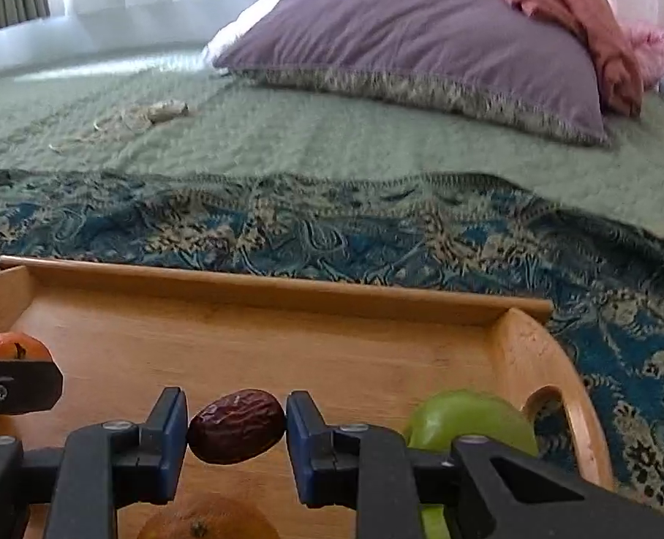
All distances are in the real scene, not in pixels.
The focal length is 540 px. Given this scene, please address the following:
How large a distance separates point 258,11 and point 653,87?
3.002 ft

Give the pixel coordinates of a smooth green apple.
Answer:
(471, 425)

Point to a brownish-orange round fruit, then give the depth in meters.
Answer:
(208, 524), 0.153 meters

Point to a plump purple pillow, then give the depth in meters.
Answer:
(420,30), 0.787 meters

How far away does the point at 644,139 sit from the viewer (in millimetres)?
737

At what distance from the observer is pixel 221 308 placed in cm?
32.8

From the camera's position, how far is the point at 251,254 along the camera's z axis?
394mm

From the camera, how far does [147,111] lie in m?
0.789

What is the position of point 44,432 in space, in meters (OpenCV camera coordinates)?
(-0.139, 0.082, 0.233)

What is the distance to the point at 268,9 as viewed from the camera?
0.964 meters

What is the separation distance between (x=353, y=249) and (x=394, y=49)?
510mm

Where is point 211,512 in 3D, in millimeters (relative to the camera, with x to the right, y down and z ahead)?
(-36, 77, 157)

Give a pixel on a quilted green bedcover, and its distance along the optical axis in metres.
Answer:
(317,132), 0.686 metres

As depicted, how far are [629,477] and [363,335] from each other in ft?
0.555

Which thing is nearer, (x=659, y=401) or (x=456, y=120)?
(x=659, y=401)

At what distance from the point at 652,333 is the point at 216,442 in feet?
1.015

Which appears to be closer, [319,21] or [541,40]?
[541,40]

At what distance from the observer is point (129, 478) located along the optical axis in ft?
0.288

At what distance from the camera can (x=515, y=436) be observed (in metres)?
0.186

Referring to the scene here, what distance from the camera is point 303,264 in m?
0.394

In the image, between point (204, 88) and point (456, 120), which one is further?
point (204, 88)
